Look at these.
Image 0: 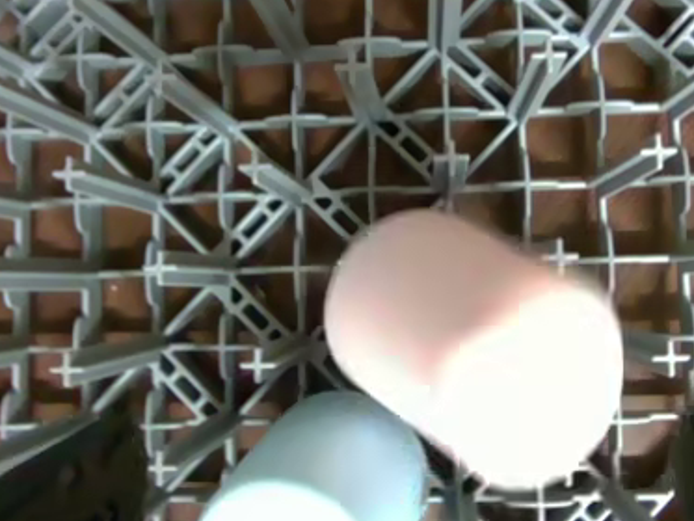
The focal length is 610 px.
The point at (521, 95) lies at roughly 26.8cm from the camera.
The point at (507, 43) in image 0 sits 29.4cm from the camera.
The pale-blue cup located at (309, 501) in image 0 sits 18.5cm from the camera.
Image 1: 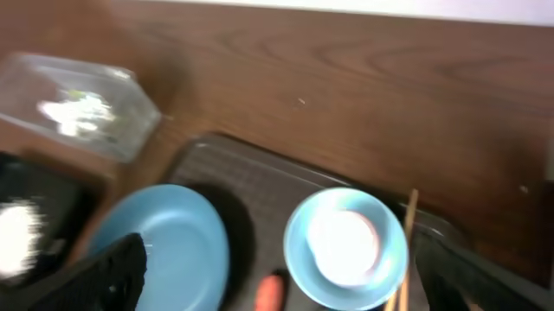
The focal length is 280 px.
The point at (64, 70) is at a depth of 51.7cm.
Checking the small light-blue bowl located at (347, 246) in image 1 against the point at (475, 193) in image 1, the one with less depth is the small light-blue bowl located at (347, 246) in image 1.
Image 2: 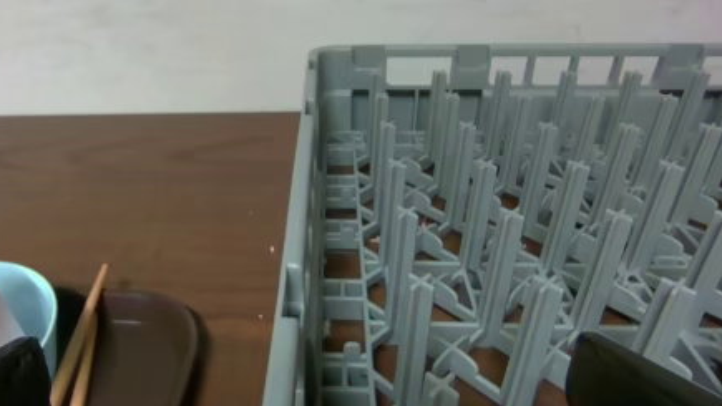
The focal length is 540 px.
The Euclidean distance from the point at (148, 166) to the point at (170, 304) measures 20.9cm.
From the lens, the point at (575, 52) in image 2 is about 48.9cm away.
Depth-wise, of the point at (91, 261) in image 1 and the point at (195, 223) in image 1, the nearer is the point at (91, 261) in image 1.
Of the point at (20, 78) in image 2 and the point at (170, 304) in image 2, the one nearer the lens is the point at (170, 304) in image 2.
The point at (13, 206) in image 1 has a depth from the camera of 48.6cm.
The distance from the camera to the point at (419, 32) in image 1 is 44.4cm.
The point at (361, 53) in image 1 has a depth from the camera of 45.6cm.
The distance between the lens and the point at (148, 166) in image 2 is 49.5cm.
